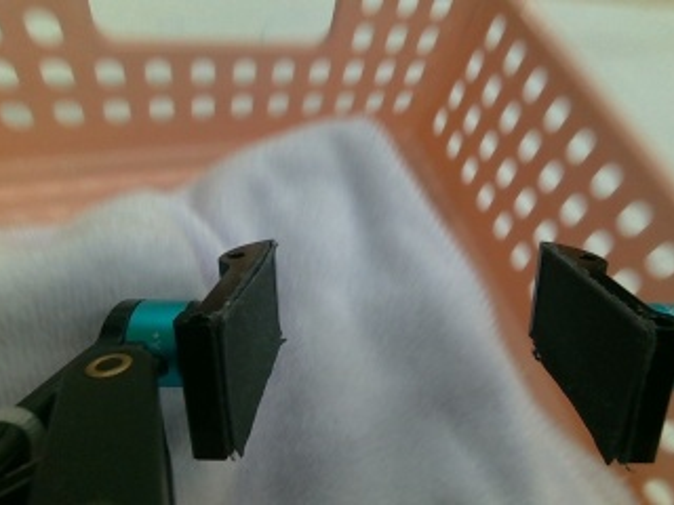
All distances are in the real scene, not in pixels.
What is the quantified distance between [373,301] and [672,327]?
0.11m

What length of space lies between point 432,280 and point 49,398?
0.13m

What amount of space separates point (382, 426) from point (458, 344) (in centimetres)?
4.0

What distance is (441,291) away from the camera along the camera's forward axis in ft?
0.55

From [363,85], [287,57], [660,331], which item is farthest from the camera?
[363,85]

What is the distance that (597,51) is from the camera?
347 mm

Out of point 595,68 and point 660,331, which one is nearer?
point 660,331

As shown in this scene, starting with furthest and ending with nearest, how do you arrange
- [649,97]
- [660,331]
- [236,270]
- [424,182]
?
[649,97]
[424,182]
[236,270]
[660,331]

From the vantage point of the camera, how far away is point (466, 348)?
159mm

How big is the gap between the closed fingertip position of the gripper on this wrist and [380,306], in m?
0.06

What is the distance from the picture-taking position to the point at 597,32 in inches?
14.48

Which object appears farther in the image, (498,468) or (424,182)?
(424,182)

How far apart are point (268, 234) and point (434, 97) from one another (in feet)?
0.34

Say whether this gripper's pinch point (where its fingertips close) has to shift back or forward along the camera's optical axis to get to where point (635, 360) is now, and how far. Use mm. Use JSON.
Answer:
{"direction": "back", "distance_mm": 45}

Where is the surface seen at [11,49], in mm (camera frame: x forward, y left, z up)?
(138, 96, 60)

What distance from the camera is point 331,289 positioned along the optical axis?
0.17 meters

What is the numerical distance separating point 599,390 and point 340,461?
84 millimetres

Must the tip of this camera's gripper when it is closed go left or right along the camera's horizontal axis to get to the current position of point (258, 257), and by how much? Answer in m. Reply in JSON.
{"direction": "left", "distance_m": 0.032}

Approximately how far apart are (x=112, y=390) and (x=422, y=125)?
19.0 centimetres

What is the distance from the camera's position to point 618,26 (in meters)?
0.39

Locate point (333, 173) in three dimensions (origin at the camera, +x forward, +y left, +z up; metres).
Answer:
(0.190, 0.001, 0.033)

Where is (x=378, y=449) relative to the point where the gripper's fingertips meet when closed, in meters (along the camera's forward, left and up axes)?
(0.028, 0.004, -0.054)

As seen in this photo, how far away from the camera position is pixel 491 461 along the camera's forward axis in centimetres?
14.3

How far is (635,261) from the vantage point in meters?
0.14

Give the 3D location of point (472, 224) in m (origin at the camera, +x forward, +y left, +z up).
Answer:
(0.199, -0.060, 0.013)

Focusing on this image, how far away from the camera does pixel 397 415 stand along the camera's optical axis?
0.480ft

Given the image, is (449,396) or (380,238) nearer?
(449,396)
